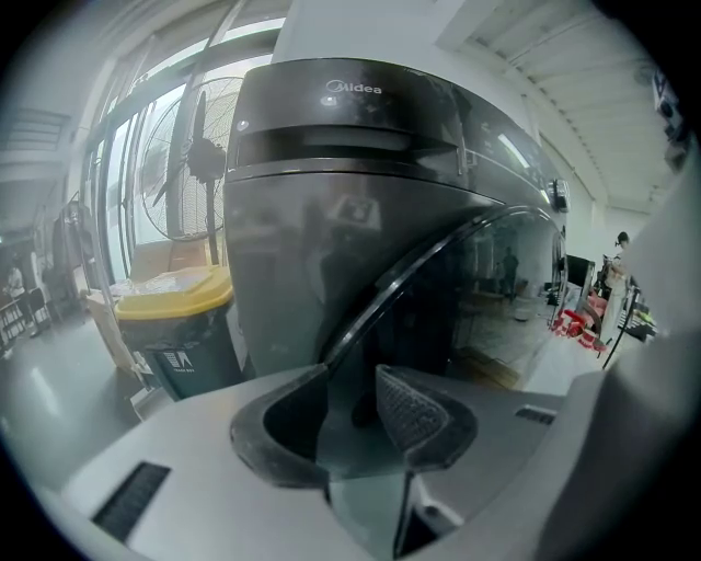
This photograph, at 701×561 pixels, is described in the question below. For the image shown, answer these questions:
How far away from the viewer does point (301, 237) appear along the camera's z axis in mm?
118

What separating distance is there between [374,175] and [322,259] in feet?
0.244

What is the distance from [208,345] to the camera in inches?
13.50

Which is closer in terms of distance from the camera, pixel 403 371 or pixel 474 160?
pixel 403 371

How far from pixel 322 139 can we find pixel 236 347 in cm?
56.3

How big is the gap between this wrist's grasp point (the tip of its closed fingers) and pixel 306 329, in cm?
6.0

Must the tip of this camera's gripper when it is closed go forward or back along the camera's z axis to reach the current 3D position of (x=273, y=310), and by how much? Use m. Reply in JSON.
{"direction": "forward", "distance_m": 0.026}

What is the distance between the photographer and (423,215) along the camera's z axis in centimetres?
12.3

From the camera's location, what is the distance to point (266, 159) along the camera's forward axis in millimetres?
98

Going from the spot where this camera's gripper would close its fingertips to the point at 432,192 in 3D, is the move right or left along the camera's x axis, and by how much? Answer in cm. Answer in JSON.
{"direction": "right", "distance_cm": 6.0}

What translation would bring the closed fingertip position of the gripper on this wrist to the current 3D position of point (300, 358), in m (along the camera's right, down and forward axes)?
(-0.058, 0.025, 0.047)

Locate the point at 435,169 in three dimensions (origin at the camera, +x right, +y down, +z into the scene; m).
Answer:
(0.071, -0.094, 0.111)

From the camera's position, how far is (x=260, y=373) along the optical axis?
16.0 centimetres

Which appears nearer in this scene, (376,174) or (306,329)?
(376,174)

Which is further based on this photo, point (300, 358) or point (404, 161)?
point (300, 358)

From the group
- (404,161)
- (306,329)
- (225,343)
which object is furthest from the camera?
(225,343)

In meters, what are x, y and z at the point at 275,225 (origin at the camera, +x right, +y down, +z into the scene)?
(-0.055, -0.043, 0.113)

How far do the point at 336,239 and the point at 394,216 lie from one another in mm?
49

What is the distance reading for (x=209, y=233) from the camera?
60.9 centimetres

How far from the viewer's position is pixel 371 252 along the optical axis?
12.9 centimetres

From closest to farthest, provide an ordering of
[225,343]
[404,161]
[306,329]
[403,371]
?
[403,371], [404,161], [306,329], [225,343]

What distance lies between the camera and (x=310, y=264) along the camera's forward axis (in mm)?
126

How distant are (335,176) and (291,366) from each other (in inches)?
7.13

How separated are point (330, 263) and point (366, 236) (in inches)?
1.38

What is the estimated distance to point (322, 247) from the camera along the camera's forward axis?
0.402 feet

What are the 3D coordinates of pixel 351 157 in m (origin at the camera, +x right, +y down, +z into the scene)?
(0.001, -0.092, 0.104)

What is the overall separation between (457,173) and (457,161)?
0.011 meters
